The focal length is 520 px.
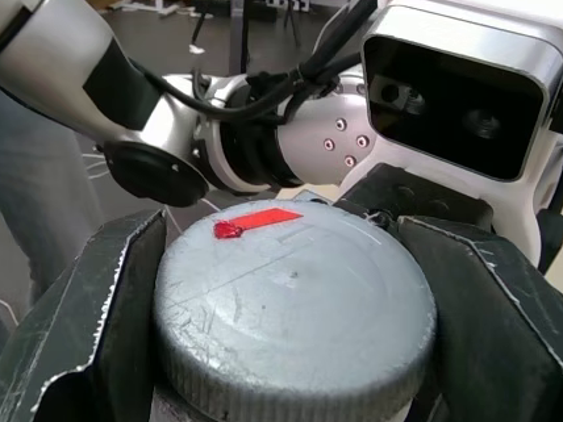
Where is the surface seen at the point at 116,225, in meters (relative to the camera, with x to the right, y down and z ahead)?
(-0.027, 0.002, 0.085)

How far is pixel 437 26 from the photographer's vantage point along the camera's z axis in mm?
112

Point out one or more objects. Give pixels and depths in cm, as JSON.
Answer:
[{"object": "lid", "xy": [293, 314], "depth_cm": 7.7}]

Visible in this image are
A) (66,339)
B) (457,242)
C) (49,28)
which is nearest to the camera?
(66,339)

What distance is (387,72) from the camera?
0.12 meters

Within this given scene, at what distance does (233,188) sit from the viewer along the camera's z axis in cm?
32.1

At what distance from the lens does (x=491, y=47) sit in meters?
0.11

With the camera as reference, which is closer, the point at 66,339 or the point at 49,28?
the point at 66,339

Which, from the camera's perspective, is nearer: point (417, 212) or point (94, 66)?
point (417, 212)

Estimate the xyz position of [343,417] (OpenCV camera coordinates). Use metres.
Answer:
(0.008, 0.027, 0.070)

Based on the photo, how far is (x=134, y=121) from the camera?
28.7 cm

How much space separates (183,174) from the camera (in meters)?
0.30

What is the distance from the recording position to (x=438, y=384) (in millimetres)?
85

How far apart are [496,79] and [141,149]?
216 millimetres

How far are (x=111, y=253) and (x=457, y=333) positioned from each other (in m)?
0.05

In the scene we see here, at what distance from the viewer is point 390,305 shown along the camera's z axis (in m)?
0.08

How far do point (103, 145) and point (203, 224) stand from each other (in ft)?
0.73

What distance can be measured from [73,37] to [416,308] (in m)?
0.24
